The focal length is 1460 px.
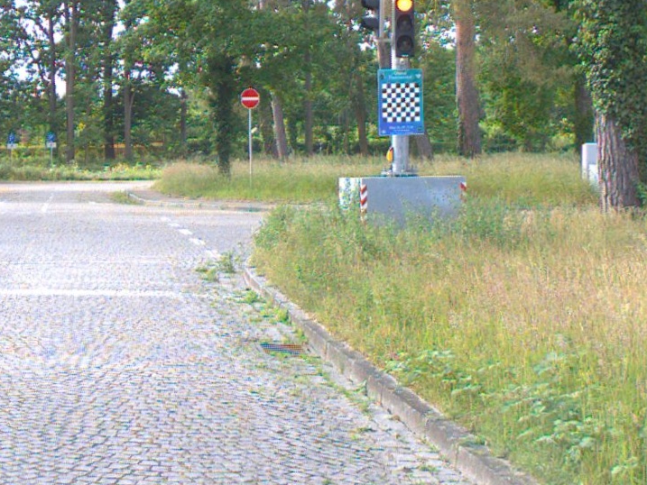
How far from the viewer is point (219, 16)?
46767 millimetres

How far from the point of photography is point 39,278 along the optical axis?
1765cm

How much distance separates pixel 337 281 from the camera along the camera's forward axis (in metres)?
14.8

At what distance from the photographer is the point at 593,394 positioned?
7357 millimetres

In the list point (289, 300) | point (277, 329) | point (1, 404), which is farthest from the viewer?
point (289, 300)

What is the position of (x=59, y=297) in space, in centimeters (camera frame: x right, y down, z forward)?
(-278, 57, 1523)

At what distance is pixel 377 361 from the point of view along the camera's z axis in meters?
10.8

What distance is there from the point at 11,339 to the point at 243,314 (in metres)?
3.15

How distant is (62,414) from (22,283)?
8778mm

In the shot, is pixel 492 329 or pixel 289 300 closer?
pixel 492 329

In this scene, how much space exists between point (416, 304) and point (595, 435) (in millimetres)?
4685

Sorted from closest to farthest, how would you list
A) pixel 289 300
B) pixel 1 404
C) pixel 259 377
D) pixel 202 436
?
pixel 202 436 → pixel 1 404 → pixel 259 377 → pixel 289 300

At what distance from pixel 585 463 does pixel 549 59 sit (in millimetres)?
43938

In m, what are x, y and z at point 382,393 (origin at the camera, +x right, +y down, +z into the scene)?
(0.39, 0.97, 10.07)

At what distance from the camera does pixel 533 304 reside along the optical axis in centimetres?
921

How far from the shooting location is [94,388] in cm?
938

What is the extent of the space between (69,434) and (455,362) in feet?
8.32

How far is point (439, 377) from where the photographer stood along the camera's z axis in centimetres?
968

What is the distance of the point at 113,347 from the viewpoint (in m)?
11.5

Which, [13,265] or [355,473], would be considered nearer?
[355,473]

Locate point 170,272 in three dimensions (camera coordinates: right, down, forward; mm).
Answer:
(-1972, 383, 18805)

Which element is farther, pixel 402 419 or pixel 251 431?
pixel 402 419

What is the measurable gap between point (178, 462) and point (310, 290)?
7180 millimetres
